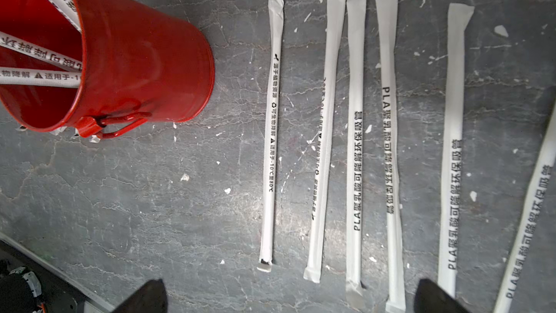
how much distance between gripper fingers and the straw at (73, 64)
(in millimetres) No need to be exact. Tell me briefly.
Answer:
About 200 millimetres straight-line.
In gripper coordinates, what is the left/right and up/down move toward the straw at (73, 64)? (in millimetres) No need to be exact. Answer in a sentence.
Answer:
Shift 153 millimetres left and 54 millimetres up.
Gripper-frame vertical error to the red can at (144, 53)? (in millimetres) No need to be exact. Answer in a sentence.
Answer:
Shift 61 millimetres up.
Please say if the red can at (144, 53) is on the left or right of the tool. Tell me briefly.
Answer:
Left, I think.
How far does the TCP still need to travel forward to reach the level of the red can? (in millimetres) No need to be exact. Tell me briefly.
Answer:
Roughly 117 millimetres ahead of the tips.
